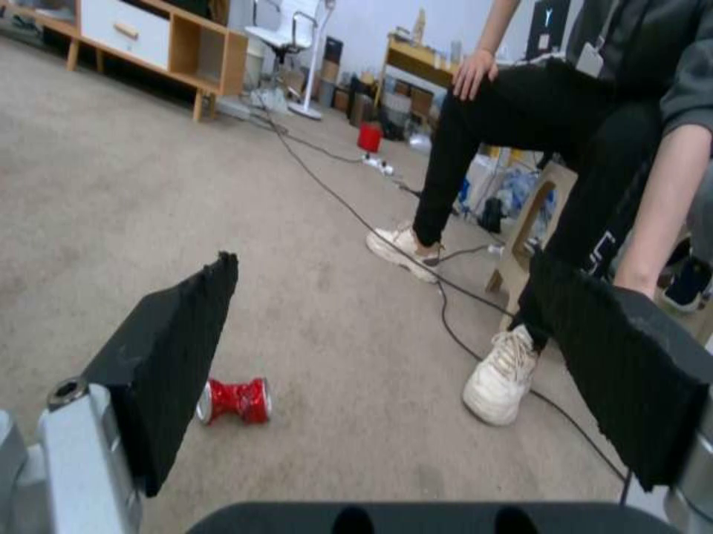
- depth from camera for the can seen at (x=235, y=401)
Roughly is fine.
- about 57 centimetres
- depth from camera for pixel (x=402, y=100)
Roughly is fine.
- about 393 centimetres
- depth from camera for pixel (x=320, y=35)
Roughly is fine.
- about 337 centimetres
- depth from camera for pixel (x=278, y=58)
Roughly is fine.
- about 346 centimetres
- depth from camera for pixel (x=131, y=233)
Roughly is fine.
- about 91 centimetres
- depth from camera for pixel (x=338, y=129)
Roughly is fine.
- about 328 centimetres
